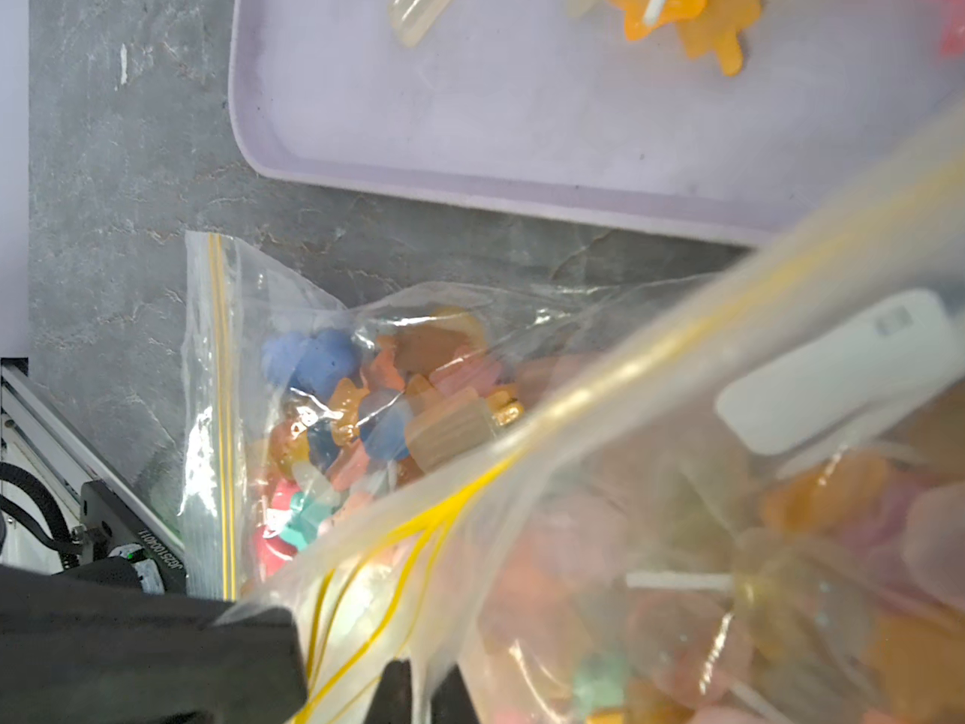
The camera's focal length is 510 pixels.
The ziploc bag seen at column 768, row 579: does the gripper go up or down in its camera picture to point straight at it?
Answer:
Up
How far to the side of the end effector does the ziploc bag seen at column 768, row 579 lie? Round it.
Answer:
7 centimeters to the right
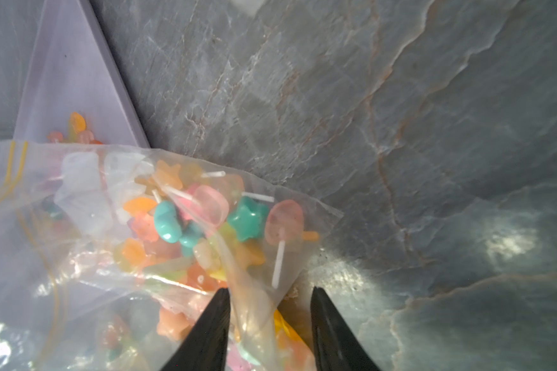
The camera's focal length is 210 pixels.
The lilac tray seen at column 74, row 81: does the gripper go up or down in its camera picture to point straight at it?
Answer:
Up
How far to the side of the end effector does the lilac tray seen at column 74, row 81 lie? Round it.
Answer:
21 centimeters to the left
